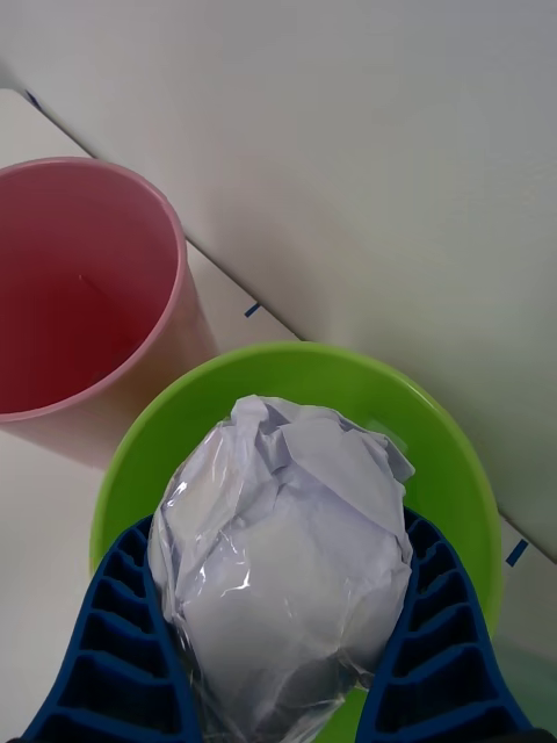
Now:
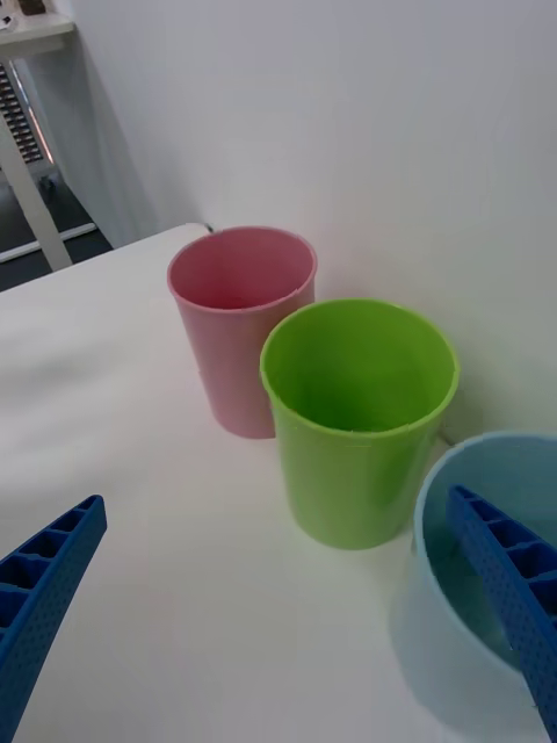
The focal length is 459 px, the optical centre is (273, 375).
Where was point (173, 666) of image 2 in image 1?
out of view
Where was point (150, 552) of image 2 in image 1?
[29, 706]
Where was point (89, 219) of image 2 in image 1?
out of view
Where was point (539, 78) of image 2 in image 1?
out of view
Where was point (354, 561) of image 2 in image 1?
hidden
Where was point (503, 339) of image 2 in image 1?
[533, 367]
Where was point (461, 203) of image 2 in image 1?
[479, 117]
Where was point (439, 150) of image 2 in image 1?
out of view
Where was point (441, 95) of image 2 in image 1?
out of view
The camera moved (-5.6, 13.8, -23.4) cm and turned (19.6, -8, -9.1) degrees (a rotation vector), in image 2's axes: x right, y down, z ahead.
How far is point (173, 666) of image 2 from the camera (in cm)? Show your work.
Match in image 1: out of view, so can't triangulate
Estimated depth ~ 43.1 cm
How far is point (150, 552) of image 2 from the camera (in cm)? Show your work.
Match in image 1: (29, 706)
Lens distortion: too large to triangulate
Estimated depth ~ 51.1 cm
